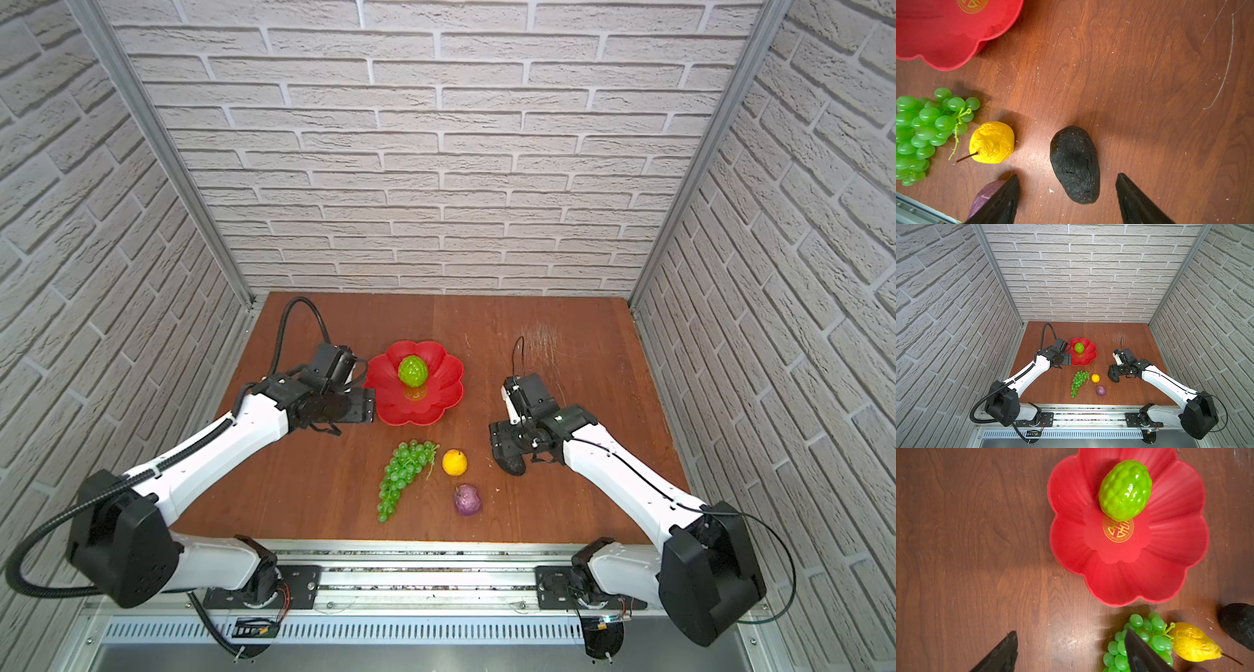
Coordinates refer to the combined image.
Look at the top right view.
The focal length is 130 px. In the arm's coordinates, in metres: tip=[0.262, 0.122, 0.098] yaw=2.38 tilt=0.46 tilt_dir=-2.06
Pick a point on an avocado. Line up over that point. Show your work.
Avocado: at (1074, 164)
Where the gripper would land: (1071, 160)
Offset right in the picture: about 0.003 m
Offset up in the picture: about -0.005 m
Picture right, in the arm's axes = (cos(yaw), sin(yaw)) = (cos(2.38), sin(2.38)) = (-0.724, 0.690)
Picture up, in the arm's axes = (-sin(yaw), cos(yaw)) = (-0.690, -0.724)
Move = offset right * picture right + offset up * picture up = 0.003 * (-0.724, 0.690) + (-0.005) * (-0.690, -0.724) = (0.001, 0.006) m
New position = tip + move = (0.262, 0.122) + (0.001, 0.006) = (0.263, 0.128) m
Length of the move = sqrt(0.001^2 + 0.006^2) = 0.006 m
Lined up before the move (within 0.02 m)? 0.006 < 0.02, so yes
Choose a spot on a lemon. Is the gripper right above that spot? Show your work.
Lemon: at (991, 142)
Where the gripper would land: (1071, 160)
Offset right in the picture: about -0.098 m
Offset up in the picture: about 0.012 m
Picture right, in the arm's axes = (cos(yaw), sin(yaw)) = (cos(2.38), sin(2.38)) = (-0.724, 0.690)
Picture up, in the arm's axes = (-sin(yaw), cos(yaw)) = (-0.690, -0.724)
Move = offset right * picture right + offset up * picture up = -0.098 * (-0.724, 0.690) + 0.012 * (-0.690, -0.724) = (0.063, -0.076) m
New position = tip + move = (0.262, 0.122) + (0.063, -0.076) = (0.325, 0.046) m
Length of the move = sqrt(0.063^2 + (-0.076)^2) = 0.099 m
Lined up (within 0.02 m)? 0.099 >= 0.02, so no
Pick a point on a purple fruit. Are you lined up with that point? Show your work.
Purple fruit: at (985, 193)
Where the gripper would land: (1071, 160)
Offset right in the picture: about -0.116 m
Offset up in the picture: about -0.055 m
Picture right, in the arm's axes = (cos(yaw), sin(yaw)) = (cos(2.38), sin(2.38)) = (-0.724, 0.690)
Picture up, in the arm's axes = (-sin(yaw), cos(yaw)) = (-0.690, -0.724)
Move = offset right * picture right + offset up * picture up = -0.116 * (-0.724, 0.690) + (-0.055) * (-0.690, -0.724) = (0.122, -0.040) m
New position = tip + move = (0.262, 0.122) + (0.122, -0.040) = (0.384, 0.082) m
Length of the move = sqrt(0.122^2 + (-0.040)^2) = 0.128 m
Lined up (within 0.02 m)? 0.128 >= 0.02, so no
